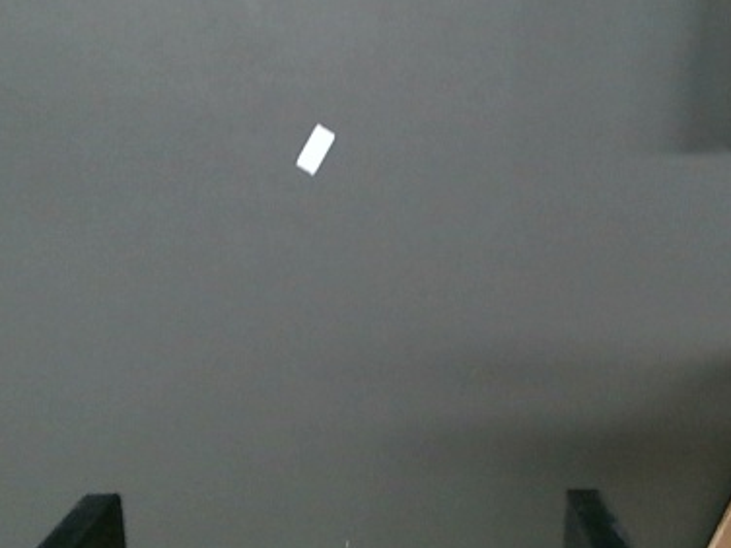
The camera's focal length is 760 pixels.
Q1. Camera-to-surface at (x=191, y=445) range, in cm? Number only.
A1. 67.2

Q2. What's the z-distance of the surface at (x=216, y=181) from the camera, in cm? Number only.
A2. 62.7

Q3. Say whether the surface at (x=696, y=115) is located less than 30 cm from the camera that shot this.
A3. no

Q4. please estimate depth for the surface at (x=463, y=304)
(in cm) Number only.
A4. 63.5

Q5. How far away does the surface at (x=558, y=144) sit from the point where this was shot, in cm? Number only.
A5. 60.6

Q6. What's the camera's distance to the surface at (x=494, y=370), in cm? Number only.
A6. 64.4

